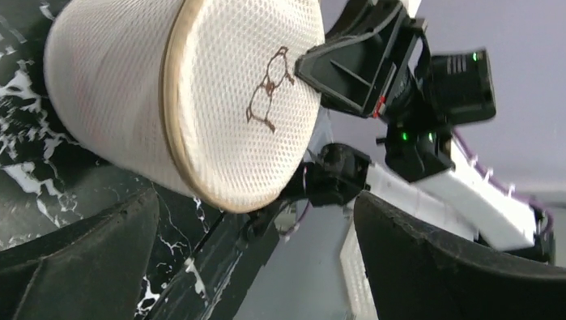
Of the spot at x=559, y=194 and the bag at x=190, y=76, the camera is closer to the bag at x=190, y=76.
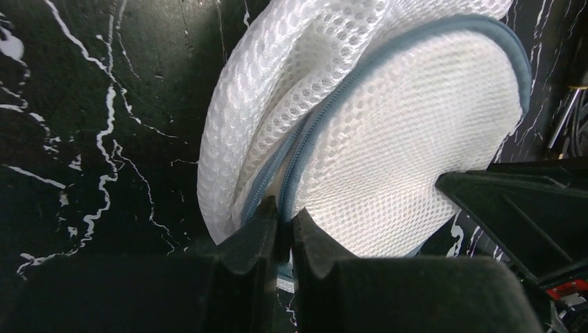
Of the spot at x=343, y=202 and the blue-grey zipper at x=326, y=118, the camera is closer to the blue-grey zipper at x=326, y=118.
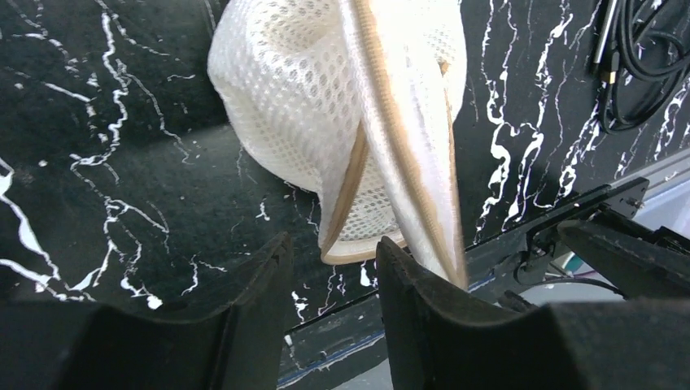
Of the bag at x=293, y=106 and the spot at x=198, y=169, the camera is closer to the bag at x=293, y=106.
